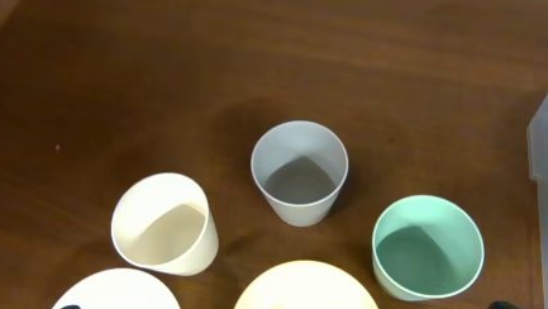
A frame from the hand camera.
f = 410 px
Say the depth of the spot at 18,145. Use millimeters. Just the number.
475
Depth to the spot at 191,305, please. Use millimeters. Just the number.
368
What depth would a depth sensor at the camera report for the spot at 384,56, in millimeters? Just the number.
482
Pick the nearer of the spot at 47,12 and the spot at 217,117.
spot at 217,117
Looking at this photo, what's the depth of the spot at 55,233, in millimeters? Just the number.
418
